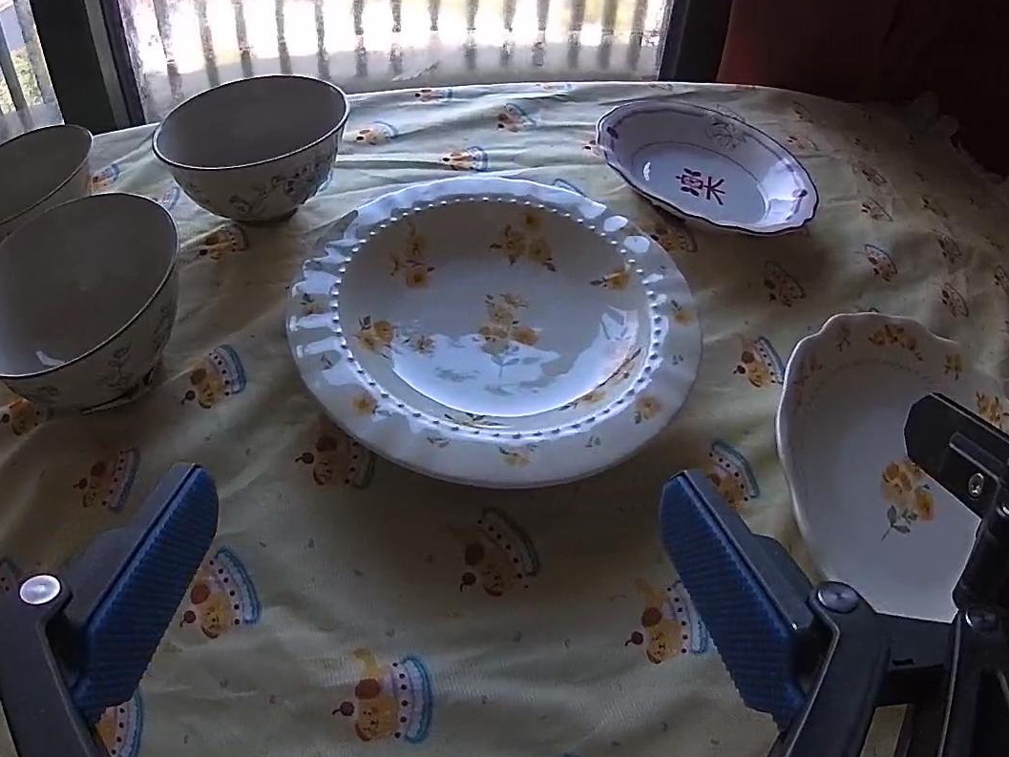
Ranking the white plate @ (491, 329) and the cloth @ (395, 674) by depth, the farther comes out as the white plate.
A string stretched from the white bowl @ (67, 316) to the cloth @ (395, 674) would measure 23.8 centimetres.
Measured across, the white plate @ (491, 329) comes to 19.9 centimetres.
